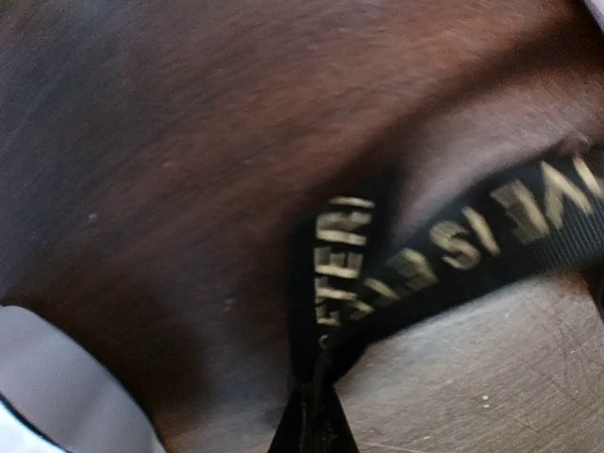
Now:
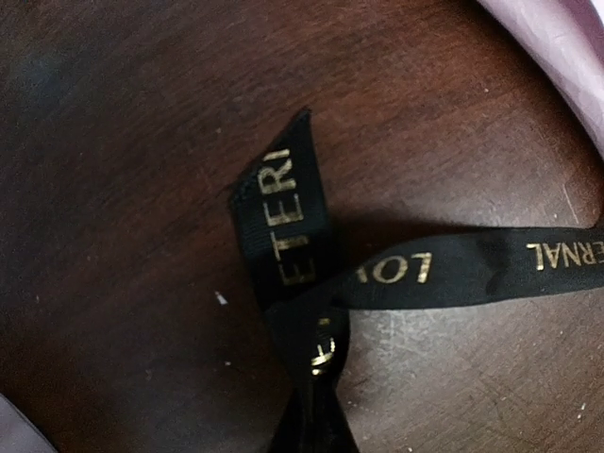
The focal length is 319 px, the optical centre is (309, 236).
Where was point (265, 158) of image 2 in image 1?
moved
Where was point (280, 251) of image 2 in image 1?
moved
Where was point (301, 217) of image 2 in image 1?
moved
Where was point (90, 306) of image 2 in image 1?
[167, 220]
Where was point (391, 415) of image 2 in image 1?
[481, 358]
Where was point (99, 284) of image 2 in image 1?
[184, 194]
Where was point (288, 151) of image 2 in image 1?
moved
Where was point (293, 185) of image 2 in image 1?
moved
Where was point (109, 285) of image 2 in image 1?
[198, 195]
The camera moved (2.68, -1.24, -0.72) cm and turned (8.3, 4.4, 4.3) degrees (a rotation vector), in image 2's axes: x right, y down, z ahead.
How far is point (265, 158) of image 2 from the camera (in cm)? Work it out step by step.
In image 1: it moved, so can't triangulate
Estimated depth ≈ 8.4 cm
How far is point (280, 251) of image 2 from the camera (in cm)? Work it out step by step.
In image 1: it moved, so can't triangulate
Estimated depth ≈ 8.7 cm
